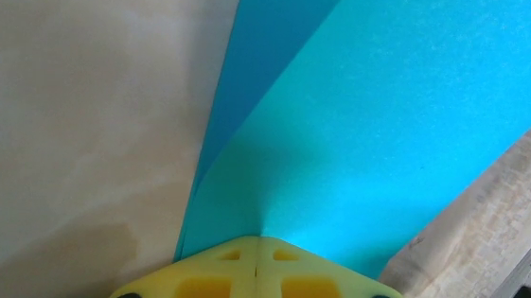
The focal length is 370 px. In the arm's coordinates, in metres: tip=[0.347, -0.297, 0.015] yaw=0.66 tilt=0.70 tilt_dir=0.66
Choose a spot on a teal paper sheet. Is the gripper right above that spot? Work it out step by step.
Teal paper sheet: at (336, 168)
Spot straight below the gripper: (254, 253)
Gap right in the image ≈ 0.020 m
Gap up in the image ≈ 0.020 m
Image right, in the arm's axes = (cos(yaw), sin(yaw)) = (cos(0.66), sin(0.66)) = (0.790, 0.613)
Image up, in the arm's axes = (-sin(yaw), cos(yaw)) = (-0.613, 0.790)
Move = gap right × image right + gap up × image up = 0.020 × (0.790, 0.613) + 0.020 × (-0.613, 0.790) = (0.004, 0.028) m
Goal = tip + move = (0.347, -0.297) + (0.004, 0.028) = (0.351, -0.269) m
Length of the move = √(0.004² + 0.028²) = 0.028 m
Lined up (within 0.02 m)? 0.028 ≥ 0.02, so no
